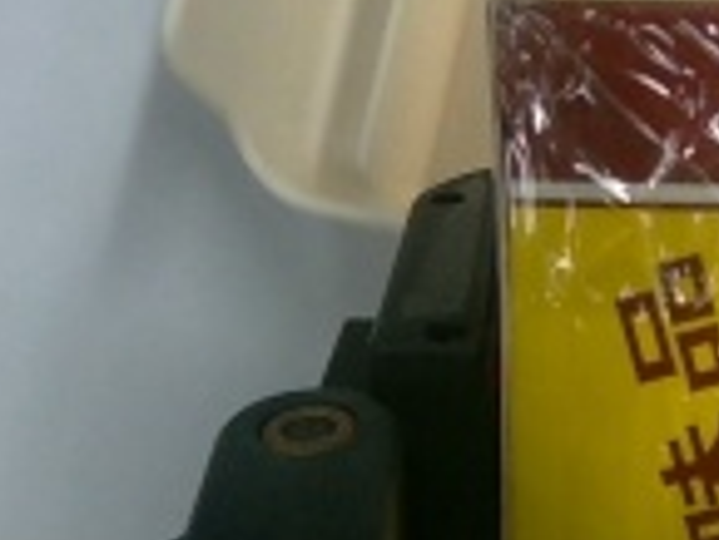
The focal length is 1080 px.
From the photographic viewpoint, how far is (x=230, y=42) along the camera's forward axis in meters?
0.238

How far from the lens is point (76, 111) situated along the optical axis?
325 mm

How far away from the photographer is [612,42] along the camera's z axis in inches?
2.79

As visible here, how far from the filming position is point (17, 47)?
1.084 ft

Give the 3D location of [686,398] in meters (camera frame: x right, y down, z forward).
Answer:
(0.023, 0.009, 0.073)

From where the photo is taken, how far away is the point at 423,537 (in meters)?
0.082

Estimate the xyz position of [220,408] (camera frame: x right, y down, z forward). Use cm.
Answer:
(-3.7, 3.8, 31.0)

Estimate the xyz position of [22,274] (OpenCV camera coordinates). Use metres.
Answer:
(-0.093, 0.001, 0.325)

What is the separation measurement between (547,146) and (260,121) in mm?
188

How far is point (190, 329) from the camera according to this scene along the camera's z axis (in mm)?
313

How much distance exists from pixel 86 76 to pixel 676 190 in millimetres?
277

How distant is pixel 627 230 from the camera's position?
72mm

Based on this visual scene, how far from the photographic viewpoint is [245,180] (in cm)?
31.3

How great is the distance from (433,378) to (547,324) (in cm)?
1.1

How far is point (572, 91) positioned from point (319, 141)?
21.8 centimetres

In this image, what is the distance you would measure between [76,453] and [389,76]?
0.136 m

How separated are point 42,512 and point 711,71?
28.4 centimetres

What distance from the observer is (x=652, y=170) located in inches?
2.81
